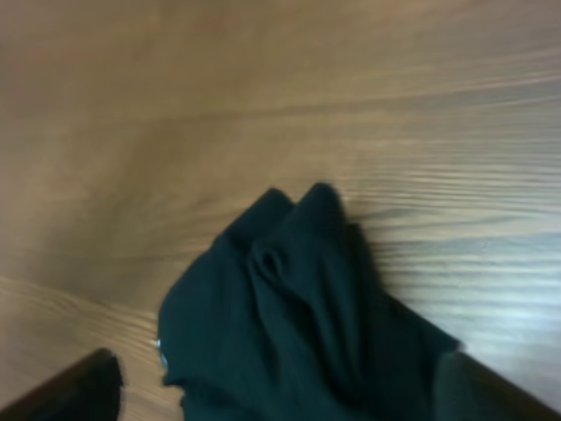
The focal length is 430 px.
Camera view: the gathered dark fabric at x=315, y=372 left or right of the gripper?
Right.
how far do I still have to push forward to be even with the gathered dark fabric at x=315, y=372
Measure in centimeters.
Roughly 9.4 centimetres.
